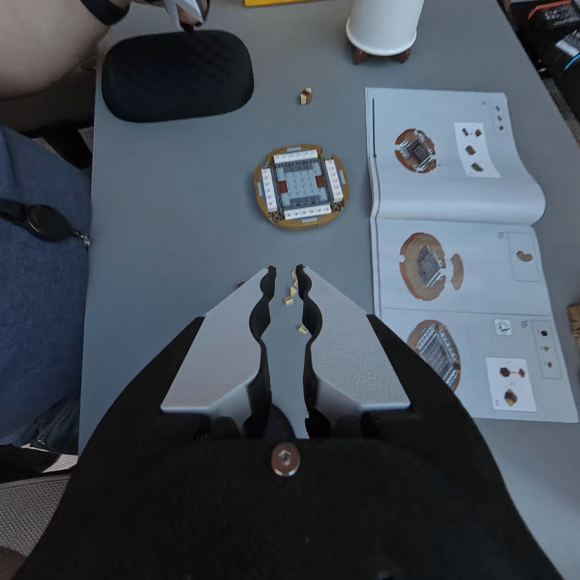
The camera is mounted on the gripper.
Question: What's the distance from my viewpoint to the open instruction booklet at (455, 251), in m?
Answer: 0.258

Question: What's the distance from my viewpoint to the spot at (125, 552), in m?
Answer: 0.039

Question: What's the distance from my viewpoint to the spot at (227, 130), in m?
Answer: 0.300

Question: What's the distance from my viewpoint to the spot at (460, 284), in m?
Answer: 0.250

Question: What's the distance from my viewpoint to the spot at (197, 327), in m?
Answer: 0.090

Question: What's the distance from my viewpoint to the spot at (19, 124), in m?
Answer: 0.355

